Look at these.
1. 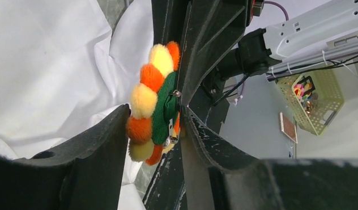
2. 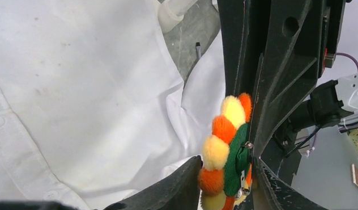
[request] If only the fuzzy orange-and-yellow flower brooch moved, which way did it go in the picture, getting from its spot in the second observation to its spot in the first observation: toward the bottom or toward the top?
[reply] toward the top
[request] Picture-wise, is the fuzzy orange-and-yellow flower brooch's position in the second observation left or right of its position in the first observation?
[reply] right
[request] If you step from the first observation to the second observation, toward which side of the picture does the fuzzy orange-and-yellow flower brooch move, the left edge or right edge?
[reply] right edge
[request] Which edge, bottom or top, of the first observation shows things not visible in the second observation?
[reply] bottom
